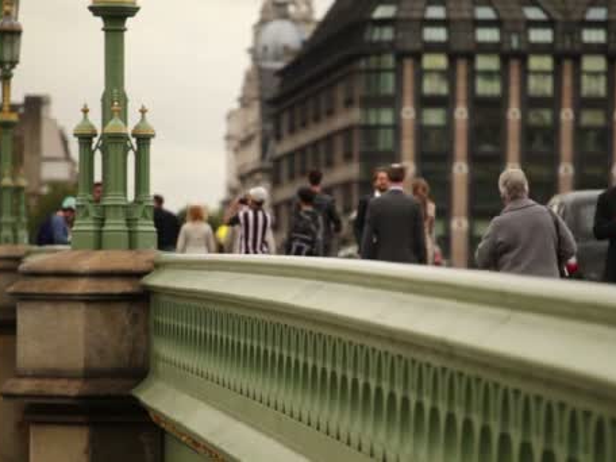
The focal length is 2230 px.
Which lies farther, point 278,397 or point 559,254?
point 559,254

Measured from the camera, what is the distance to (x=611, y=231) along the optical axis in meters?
15.8

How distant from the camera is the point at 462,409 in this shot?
4.93 metres

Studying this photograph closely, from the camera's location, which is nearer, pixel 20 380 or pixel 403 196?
pixel 20 380

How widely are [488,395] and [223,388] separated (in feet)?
13.9

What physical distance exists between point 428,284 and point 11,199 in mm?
18692

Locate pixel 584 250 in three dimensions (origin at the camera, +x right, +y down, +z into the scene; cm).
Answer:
(272, 19, 2195)

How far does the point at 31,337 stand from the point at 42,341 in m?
0.06

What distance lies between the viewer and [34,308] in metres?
11.8

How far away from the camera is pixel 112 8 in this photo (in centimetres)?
1260

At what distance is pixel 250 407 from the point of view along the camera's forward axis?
26.8 ft

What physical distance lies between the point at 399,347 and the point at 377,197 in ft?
43.9

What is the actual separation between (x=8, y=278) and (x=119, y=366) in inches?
242

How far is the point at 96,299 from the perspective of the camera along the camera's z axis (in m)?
11.7

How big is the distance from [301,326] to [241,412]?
1.53 meters

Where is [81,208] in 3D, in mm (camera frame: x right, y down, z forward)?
(-1318, -130, 13026)

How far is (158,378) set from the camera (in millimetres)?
11258

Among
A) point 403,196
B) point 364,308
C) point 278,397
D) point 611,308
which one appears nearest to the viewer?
point 611,308

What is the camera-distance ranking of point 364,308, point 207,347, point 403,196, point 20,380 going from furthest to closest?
1. point 403,196
2. point 20,380
3. point 207,347
4. point 364,308

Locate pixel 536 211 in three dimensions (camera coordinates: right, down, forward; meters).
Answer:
(1.39, -0.12, 13.49)

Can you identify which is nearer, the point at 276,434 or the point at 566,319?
the point at 566,319

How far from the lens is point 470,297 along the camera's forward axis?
481cm

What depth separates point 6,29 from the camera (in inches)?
947
